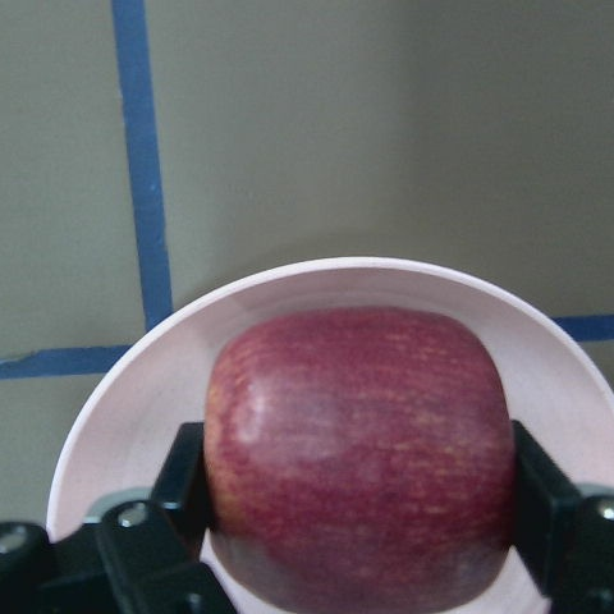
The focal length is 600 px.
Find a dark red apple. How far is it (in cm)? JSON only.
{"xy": [361, 434], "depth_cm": 12.2}
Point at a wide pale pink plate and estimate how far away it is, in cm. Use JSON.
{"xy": [119, 441], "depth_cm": 19.6}
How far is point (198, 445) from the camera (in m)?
0.137
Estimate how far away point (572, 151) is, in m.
0.201
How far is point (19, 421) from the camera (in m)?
0.209
